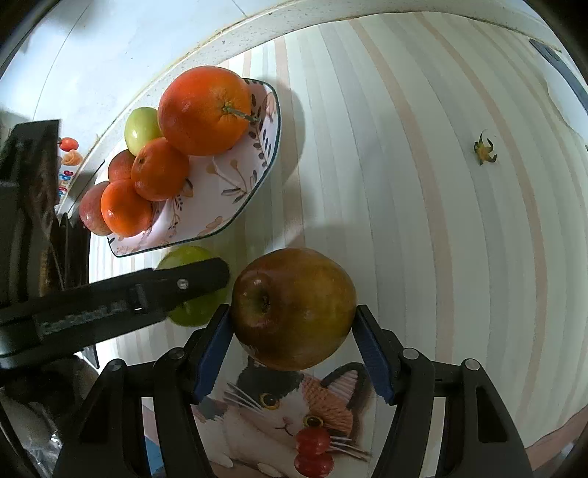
If the image were flipped so that up becomes down, which side of the green apple near 194,312 would the brownish apple near 293,311 be on, right or left?
(A) left (B) right
B
If image x increased to the left instead, would the x of the green apple near 194,312 minus the x of the brownish apple near 293,311 be positive or negative?
(A) positive (B) negative
A
